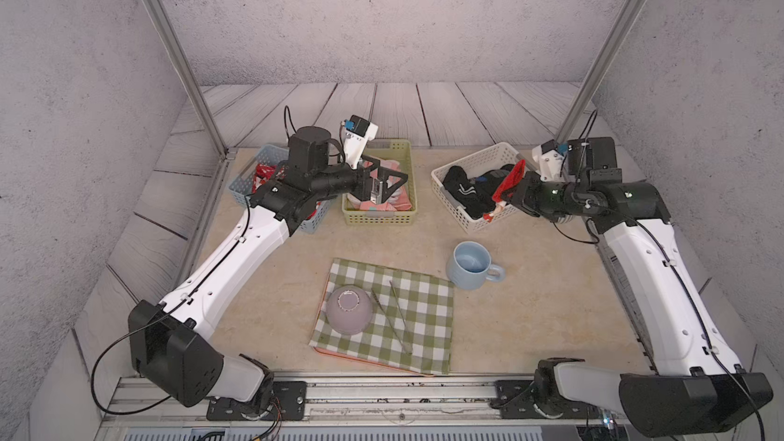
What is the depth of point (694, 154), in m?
0.740
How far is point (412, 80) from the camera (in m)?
1.083
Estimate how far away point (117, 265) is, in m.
0.750
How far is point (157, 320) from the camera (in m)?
0.443
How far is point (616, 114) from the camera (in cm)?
97.9
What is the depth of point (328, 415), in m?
0.737
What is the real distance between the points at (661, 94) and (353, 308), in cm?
87.1
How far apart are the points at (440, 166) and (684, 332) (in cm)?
72.2
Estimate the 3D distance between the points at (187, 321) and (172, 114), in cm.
74.5
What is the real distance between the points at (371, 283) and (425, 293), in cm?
13.9
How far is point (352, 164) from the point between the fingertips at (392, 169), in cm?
10.9
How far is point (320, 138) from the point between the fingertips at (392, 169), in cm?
20.0
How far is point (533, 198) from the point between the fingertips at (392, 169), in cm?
26.6
